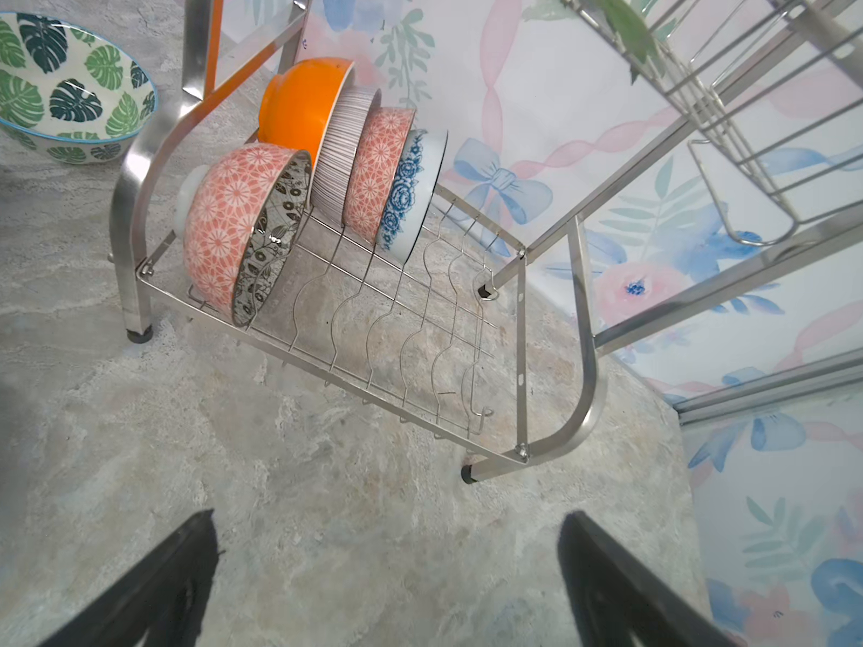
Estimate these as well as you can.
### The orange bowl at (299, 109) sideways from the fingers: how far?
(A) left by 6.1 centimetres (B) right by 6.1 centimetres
(A) left by 6.1 centimetres

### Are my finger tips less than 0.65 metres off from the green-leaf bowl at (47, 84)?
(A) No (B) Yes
(B) Yes

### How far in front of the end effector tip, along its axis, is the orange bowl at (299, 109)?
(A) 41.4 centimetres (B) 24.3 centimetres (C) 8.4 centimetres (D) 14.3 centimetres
(B) 24.3 centimetres

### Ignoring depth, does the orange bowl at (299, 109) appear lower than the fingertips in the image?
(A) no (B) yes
(A) no

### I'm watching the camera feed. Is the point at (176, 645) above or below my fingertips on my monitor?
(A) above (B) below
(B) below

